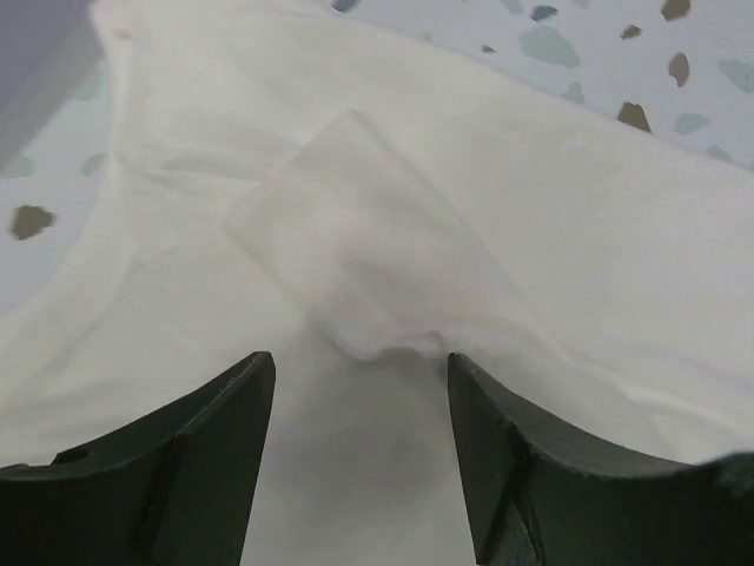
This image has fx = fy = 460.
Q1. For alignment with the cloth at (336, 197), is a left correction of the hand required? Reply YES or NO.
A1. YES

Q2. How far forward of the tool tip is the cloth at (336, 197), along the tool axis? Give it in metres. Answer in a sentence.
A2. In the pointing direction, the distance still to close between the jaws and the cloth at (336, 197) is 0.07 m.

